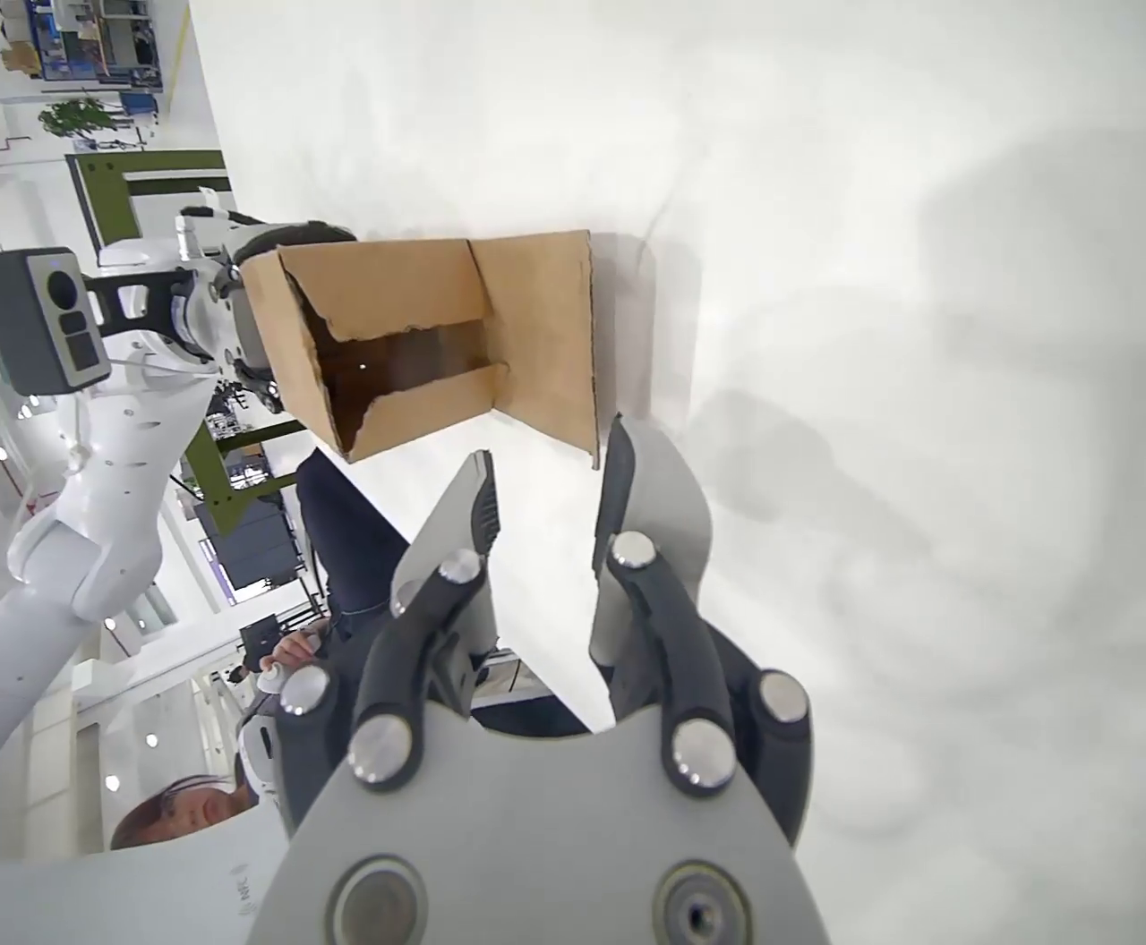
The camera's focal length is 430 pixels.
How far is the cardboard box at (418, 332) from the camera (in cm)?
17.3
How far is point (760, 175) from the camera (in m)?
0.098
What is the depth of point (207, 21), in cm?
39.3
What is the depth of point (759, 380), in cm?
11.7
